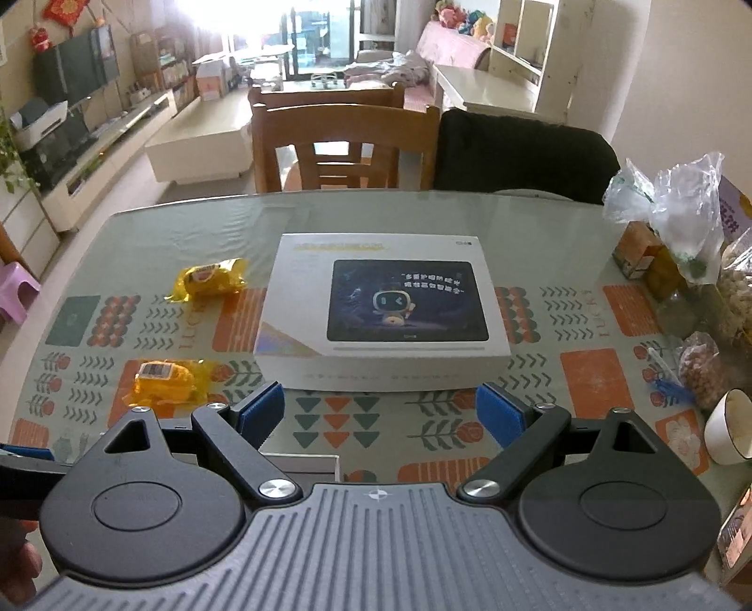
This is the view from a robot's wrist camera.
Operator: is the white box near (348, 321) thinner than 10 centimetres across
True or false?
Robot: false
